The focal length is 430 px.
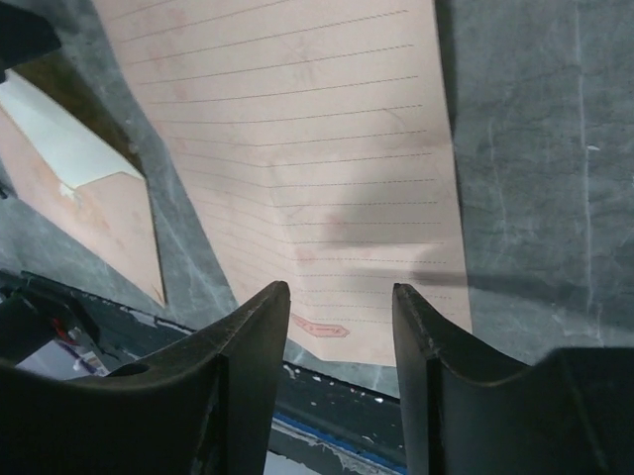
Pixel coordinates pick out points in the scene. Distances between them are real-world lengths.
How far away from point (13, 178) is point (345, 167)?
0.308m

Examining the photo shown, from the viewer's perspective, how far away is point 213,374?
75 mm

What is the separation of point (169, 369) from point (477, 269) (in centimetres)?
10.2

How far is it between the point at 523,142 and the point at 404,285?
5.7cm

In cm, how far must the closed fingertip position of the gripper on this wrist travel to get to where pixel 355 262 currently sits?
2.1

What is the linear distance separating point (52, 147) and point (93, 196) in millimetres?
36

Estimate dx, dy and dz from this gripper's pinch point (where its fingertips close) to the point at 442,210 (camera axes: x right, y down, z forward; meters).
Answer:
(0.032, -0.027, -0.014)

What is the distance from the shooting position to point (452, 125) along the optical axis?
0.118 m

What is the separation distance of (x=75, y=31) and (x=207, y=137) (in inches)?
3.22

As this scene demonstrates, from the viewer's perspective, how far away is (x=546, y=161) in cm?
10.8

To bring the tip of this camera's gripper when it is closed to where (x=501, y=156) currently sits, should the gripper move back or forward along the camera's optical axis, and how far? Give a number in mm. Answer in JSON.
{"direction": "back", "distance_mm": 35}

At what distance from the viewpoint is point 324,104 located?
0.137m

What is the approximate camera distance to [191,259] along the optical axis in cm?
25.3

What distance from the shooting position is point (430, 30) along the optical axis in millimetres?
107

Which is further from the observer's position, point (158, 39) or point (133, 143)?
point (133, 143)

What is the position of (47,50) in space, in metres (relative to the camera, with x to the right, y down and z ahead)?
(-0.116, -0.080, 0.195)

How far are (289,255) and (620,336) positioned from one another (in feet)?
0.399

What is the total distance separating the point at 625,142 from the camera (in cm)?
9.5

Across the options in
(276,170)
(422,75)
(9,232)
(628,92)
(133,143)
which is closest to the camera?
(628,92)

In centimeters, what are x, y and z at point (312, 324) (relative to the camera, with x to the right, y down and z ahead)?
(-0.2, 3.9, 19.4)

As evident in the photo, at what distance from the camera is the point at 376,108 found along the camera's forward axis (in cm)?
12.8

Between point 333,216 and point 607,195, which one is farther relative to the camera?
point 333,216

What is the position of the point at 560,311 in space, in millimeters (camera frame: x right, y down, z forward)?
(77, 24, 130)

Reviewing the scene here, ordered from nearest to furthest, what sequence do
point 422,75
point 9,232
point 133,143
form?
point 422,75 < point 133,143 < point 9,232

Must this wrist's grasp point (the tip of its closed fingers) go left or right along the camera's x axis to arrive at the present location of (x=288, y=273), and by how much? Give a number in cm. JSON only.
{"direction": "left", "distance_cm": 2.0}

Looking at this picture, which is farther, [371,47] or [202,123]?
[202,123]

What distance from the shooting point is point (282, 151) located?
154mm
